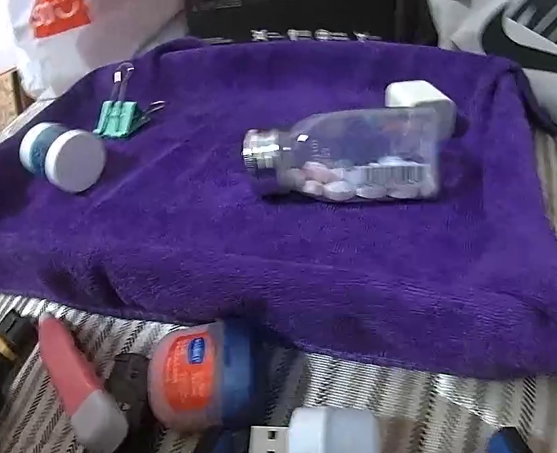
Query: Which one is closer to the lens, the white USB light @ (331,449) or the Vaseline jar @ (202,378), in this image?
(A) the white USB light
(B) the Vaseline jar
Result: A
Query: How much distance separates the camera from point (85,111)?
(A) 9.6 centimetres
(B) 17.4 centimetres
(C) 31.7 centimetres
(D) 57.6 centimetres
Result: C
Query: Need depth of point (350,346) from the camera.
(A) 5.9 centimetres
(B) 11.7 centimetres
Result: B
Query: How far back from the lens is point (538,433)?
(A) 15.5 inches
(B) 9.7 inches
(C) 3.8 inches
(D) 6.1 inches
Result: C
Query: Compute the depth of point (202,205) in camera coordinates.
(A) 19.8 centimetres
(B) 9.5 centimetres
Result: A
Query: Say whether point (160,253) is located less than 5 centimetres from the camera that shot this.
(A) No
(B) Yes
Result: A
